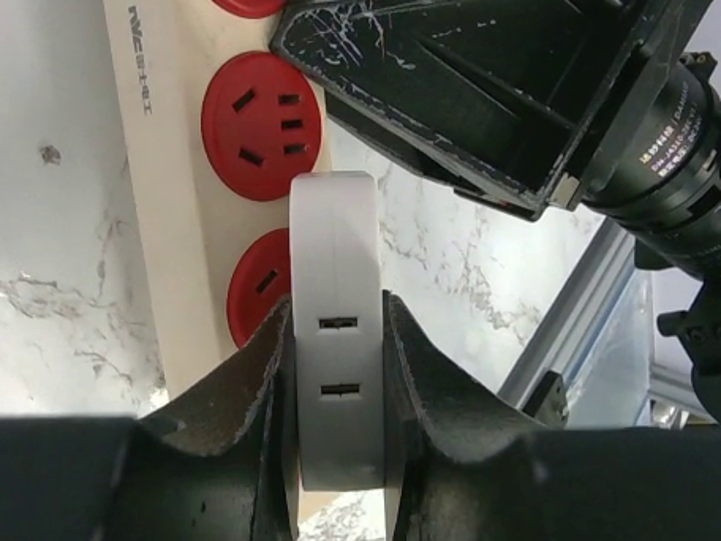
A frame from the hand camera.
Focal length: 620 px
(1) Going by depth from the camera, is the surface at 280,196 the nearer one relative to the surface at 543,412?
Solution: yes
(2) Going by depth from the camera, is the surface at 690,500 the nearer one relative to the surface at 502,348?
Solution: yes
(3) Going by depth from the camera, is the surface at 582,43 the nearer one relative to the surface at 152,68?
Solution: no
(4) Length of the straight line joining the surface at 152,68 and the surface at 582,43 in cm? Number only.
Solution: 11.1
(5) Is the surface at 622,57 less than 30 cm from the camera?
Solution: yes
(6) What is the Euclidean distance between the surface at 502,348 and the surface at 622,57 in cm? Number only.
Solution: 28.3
